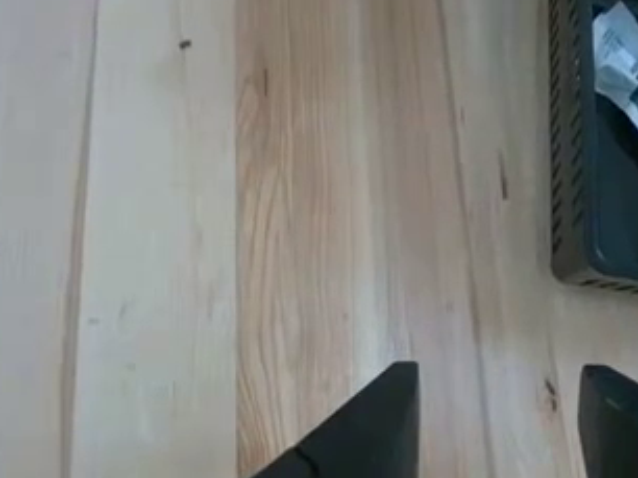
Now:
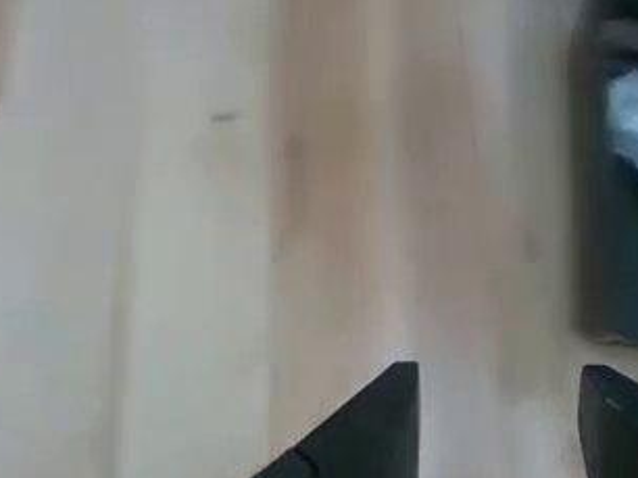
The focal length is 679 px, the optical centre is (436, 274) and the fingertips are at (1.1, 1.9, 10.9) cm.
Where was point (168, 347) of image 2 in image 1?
[125, 285]
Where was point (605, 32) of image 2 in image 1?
out of view
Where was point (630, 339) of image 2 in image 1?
[607, 277]
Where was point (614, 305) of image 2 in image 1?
[590, 247]
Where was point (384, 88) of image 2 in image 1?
[354, 17]
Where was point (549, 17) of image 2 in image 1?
out of view
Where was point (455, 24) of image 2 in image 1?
out of view
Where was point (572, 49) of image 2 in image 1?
out of view
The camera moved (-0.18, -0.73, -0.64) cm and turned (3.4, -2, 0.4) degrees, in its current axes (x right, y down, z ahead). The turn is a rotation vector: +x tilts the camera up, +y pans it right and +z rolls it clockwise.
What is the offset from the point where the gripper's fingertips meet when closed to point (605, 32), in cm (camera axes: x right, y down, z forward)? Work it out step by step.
Match in image 1: out of view, so can't triangulate
Depth ≈ 23.3 cm
Right of the camera = (x - centre x) · depth / focal length = (605 - 436) · 23.3 / 679 = 5.8 cm
Down from the camera = (y - centre y) · depth / focal length = (32 - 274) · 23.3 / 679 = -8.3 cm
From the fingertips = (right, down, depth) - fingertips = (5.8, -8.3, 23.3) - (1.1, 1.9, 10.9) = (4.7, -10.2, 12.4) cm
Is that point where the fingertips would close? no
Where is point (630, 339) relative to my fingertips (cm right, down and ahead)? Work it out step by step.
Match in image 1: (607, 277)
Lens distortion: small
Without the rotation = (607, 277) rotated by (-3.4, 2, -0.4) degrees = (633, 316)
Disparity in y = 316 - 339 = -23 px
Pixels from centre = 316 - 274 = 42 px
Depth = (focal length · move down - pixels from centre · move ahead) / disparity = (679 · (-0.73) - 42 · (-0.64)) / (-23) = (-495.67 - (-26.88)) / (-23) = -468.79 / (-23) = 20.4 cm
Right of the camera = (x - centre x) · depth / focal length = (630 - 436) · 20.4 / 679 = 5.8 cm
Down from the camera = (y - centre y) · depth / focal length = (339 - 274) · 20.4 / 679 = 2.0 cm
From the fingertips = (right, down, depth) - fingertips = (5.8, 2.0, 20.4) - (1.1, 1.9, 10.9) = (4.7, 0.1, 9.5) cm
Is that point where the fingertips would close? no
